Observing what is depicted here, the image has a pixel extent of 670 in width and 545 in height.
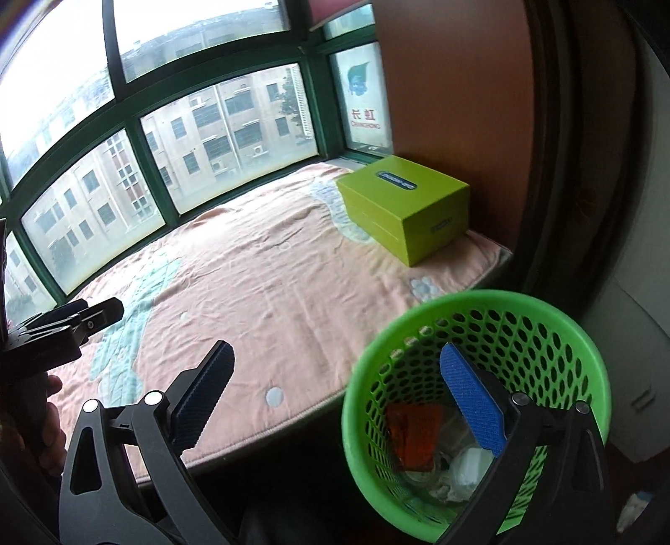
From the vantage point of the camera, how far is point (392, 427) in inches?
10.46

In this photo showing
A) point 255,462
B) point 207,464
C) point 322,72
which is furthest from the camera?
point 322,72

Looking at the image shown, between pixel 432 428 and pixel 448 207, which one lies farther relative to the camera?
pixel 448 207

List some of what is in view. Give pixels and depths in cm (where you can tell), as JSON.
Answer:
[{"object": "green perforated trash basket", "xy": [586, 356]}, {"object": "orange wrapper", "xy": [414, 436], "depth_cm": 25.5}, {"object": "pink blanket", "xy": [272, 273], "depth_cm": 43.7}]

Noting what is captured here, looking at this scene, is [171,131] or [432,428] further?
[171,131]

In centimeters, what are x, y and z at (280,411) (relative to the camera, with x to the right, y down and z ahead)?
(-6.1, 15.3, 24.7)

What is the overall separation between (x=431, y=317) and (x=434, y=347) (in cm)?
4.8

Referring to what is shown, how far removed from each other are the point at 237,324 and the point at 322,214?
0.31 m

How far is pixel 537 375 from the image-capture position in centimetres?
23.8

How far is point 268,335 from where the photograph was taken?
13.16 inches

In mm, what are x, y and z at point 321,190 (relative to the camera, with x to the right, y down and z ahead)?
(-43, -217, 676)

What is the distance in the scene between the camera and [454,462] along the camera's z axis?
0.27 m

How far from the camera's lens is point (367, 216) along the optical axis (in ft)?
1.40

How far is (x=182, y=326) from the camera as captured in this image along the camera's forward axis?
14.91 inches

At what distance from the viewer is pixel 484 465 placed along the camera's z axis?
0.23m

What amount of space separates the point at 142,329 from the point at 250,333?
268mm

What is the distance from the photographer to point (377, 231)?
42.3cm

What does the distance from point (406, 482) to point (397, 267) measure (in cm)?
32.1
